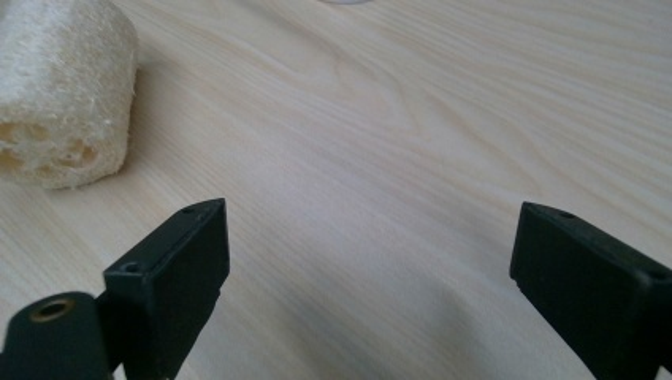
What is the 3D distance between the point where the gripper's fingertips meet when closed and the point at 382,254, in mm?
25

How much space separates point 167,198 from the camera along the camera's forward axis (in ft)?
0.472

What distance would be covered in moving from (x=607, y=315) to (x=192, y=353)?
11.4 cm

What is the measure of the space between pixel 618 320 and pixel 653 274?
11 millimetres

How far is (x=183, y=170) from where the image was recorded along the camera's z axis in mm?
151

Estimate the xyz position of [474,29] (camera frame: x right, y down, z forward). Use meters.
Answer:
(0.081, -0.093, 0.197)

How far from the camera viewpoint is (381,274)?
126mm

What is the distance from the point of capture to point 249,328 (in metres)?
0.118

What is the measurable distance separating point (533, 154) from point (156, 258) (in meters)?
0.153

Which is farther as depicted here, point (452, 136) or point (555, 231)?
point (452, 136)

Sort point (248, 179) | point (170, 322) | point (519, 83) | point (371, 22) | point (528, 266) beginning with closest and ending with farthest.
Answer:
point (170, 322)
point (528, 266)
point (248, 179)
point (519, 83)
point (371, 22)

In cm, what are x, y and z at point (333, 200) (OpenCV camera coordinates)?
(0.0, 0.4, 14.2)

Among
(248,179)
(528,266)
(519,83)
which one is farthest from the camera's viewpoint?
(519,83)

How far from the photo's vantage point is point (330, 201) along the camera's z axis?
0.465ft

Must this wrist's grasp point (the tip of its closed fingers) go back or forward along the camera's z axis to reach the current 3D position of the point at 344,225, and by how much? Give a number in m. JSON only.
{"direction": "forward", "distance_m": 0.024}

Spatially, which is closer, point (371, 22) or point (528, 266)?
point (528, 266)

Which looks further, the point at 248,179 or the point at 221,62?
the point at 221,62

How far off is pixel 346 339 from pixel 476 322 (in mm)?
45

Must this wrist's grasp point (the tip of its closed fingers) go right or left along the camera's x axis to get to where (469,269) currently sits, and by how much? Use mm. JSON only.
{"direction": "right", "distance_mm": 41}

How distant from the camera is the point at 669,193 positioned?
0.141 m

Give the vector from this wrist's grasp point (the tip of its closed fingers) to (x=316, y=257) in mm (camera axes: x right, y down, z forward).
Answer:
(-16, 17, 18)

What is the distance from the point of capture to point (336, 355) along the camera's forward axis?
113 mm

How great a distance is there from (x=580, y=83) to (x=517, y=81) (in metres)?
0.032

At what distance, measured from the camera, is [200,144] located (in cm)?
15.8

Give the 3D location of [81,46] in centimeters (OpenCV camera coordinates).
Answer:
(-9.7, -5.6, 13.1)

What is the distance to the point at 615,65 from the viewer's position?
18.0cm

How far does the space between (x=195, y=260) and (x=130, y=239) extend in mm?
79
